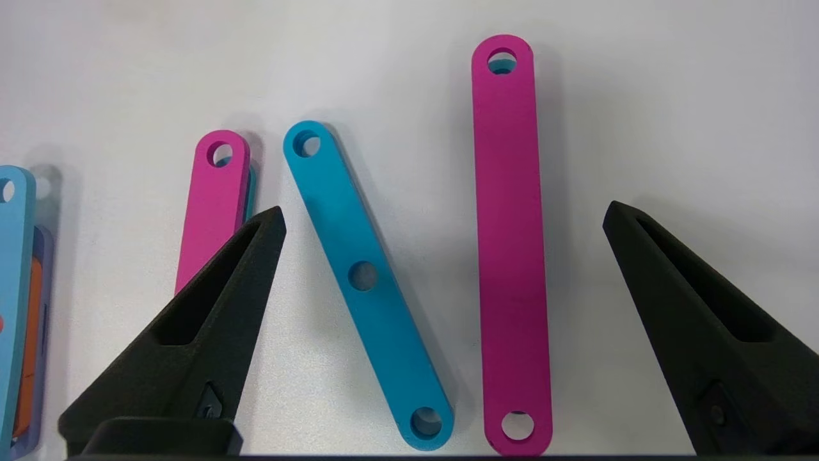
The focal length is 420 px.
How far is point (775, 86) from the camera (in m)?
0.133
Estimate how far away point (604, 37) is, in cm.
14.2
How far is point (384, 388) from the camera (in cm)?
13.2
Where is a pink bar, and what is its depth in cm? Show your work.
Position in the image: (504, 111)
Endpoints: (478, 247), (543, 244)
Size in pixels = √((543 - 478)² + (247 - 244)²) = 65 px
Physical size ≈ 1.9 cm
Depth = focal length × physical size / size in pixels = 420 × 1.9 / 65 = 12.3 cm
